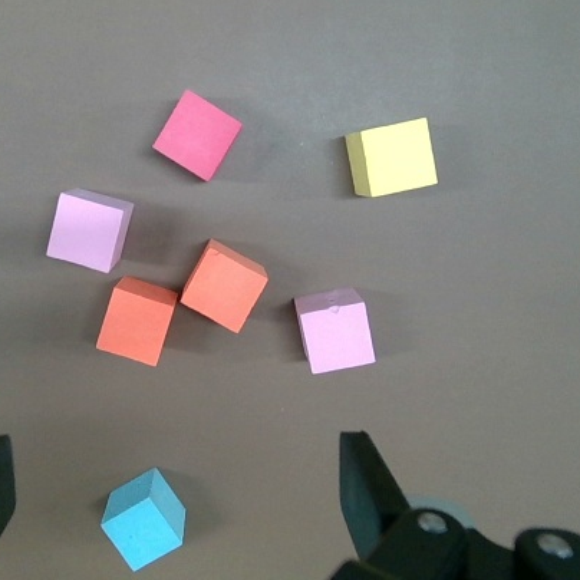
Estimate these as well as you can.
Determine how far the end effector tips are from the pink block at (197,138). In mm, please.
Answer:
about 359 millimeters
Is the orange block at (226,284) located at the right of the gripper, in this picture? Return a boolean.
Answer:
true
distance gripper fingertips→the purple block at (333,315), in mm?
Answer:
about 366 millimeters
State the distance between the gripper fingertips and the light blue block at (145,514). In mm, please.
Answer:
about 438 millimeters
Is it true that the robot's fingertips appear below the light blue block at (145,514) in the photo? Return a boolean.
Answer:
false
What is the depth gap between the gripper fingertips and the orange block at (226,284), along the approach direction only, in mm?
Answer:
about 342 millimeters
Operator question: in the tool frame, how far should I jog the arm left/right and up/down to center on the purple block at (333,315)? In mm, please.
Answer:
123 millimeters right, 51 millimeters down
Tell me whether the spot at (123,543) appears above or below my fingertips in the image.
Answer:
below
